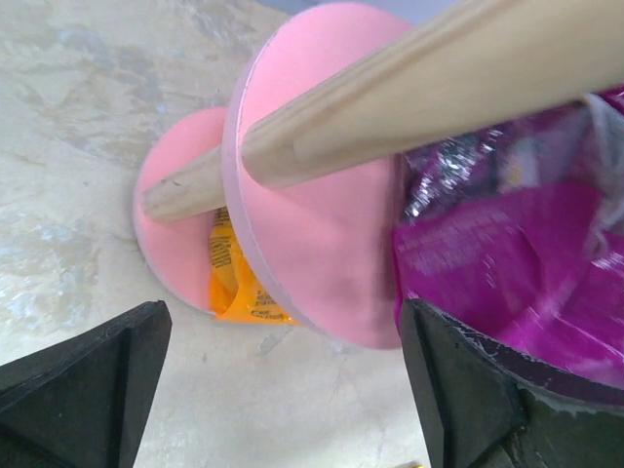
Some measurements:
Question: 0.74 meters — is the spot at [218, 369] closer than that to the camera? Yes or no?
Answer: Yes

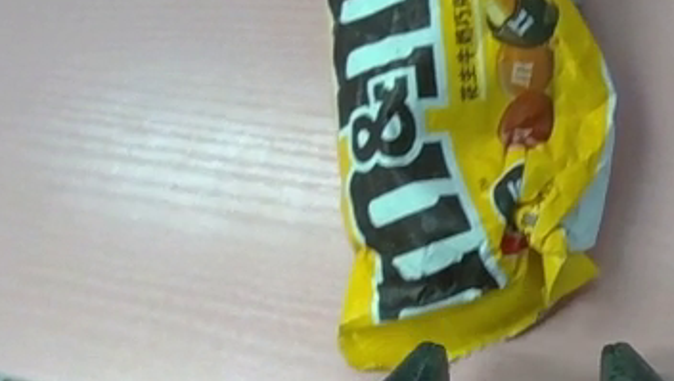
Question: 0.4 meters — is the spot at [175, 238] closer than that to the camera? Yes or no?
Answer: Yes

